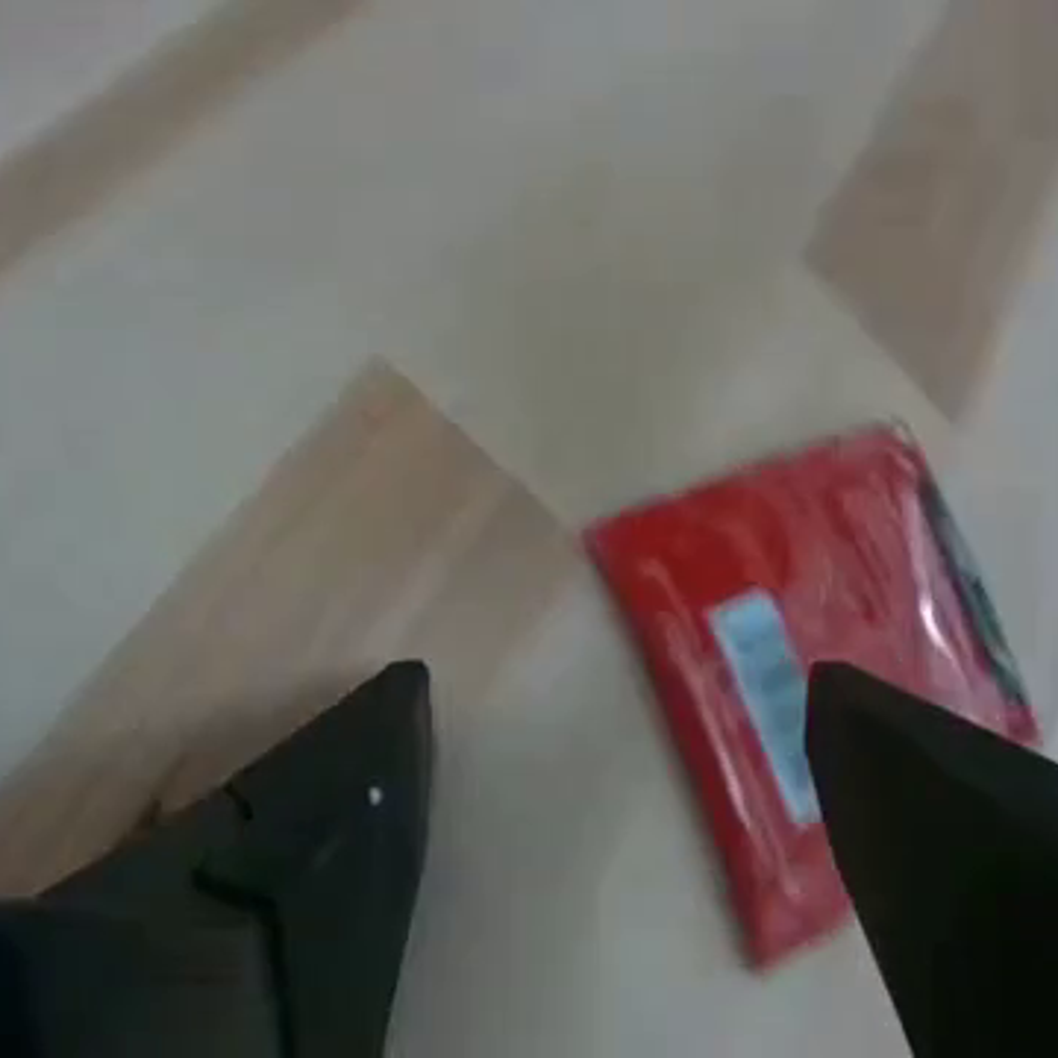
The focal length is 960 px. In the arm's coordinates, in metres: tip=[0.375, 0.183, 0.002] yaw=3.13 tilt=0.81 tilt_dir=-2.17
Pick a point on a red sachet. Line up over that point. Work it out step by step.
Red sachet: at (792, 568)
Going straight down, the gripper lands at: (556, 708)
Error right in the picture ≈ 0.039 m
Error up in the picture ≈ 0.022 m
Picture right, in the arm's axes = (cos(yaw), sin(yaw)) = (cos(3.13), sin(3.13)) = (-1.000, 0.012)
Picture up, in the arm's axes = (-sin(yaw), cos(yaw)) = (-0.012, -1.000)
Move = error right × picture right + error up × picture up = 0.039 × (-1.000, 0.012) + 0.022 × (-0.012, -1.000) = (-0.039, -0.022) m
New position = tip + move = (0.375, 0.183) + (-0.039, -0.022) = (0.336, 0.161) m
Distance to move = √((-0.039)² + (-0.022)²) = 0.045 m
Already lined up (within 0.02 m)? 0.045 ≥ 0.02, so no
